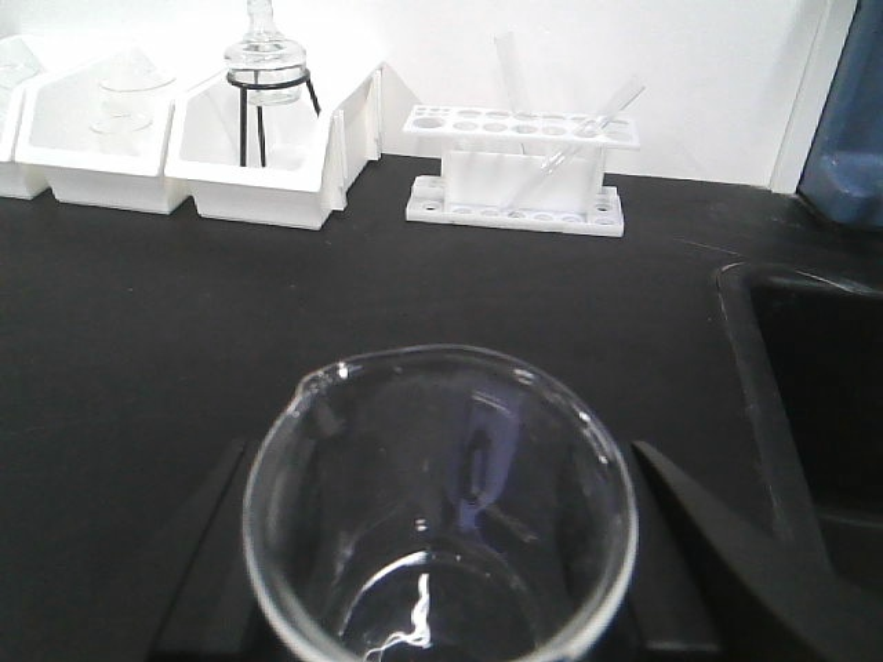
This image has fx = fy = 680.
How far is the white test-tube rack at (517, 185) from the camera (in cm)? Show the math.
Actual span ≈ 11.0 cm
Opposite edges: (515, 228), (523, 113)
Apparent span = √((523 − 515)² + (228 − 113)²) = 115 px
Distance = focal length × actual span / apparent span = 680 × 11.0 / 115 = 65.0 cm
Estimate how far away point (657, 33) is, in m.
0.696
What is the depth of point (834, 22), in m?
0.645
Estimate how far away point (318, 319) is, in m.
0.549
